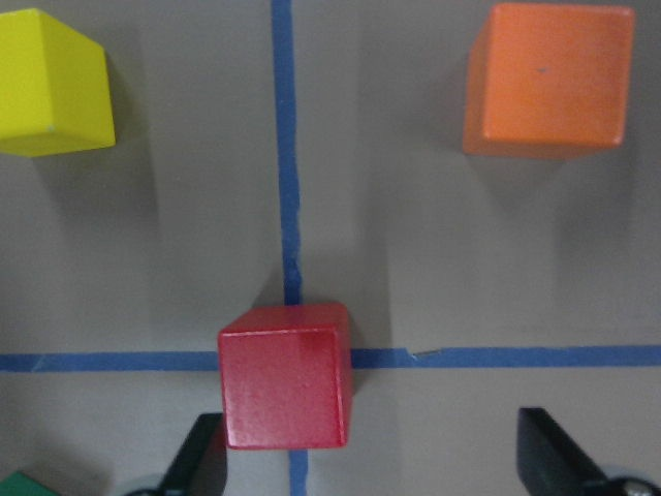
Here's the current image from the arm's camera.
[request] If the box drawn around the green block @ (17, 481) is expanded until it covers the red block @ (285, 355) too, which vertical edge of the box stays where it was, the left or right one?
(A) left
(B) right
[reply] (A) left
[request] In a left-right flipped copy of this image, is the green block @ (17, 481) to the left or right of the gripper?
(A) right
(B) left
[reply] (A) right
[request] Working up from the photo's lower edge, would the yellow block @ (56, 111) be met sooner than the red block @ (285, 355)?
(A) no
(B) yes
[reply] (A) no
[request] One statement says the yellow block @ (56, 111) is right of the image centre; another says it is left. Which should be accepted, the second or the first?
(A) the second
(B) the first
[reply] (A) the second
[request] With the least rotation, the arm should get the yellow block @ (56, 111) off the edge of the image. Should the camera yaw right or left?
(A) left
(B) right
[reply] (B) right
[request] If a horizontal line sweeps up the photo from its bottom edge, which would it touch first, the red block @ (285, 355) or the green block @ (17, 481)?
(A) the green block
(B) the red block
[reply] (A) the green block
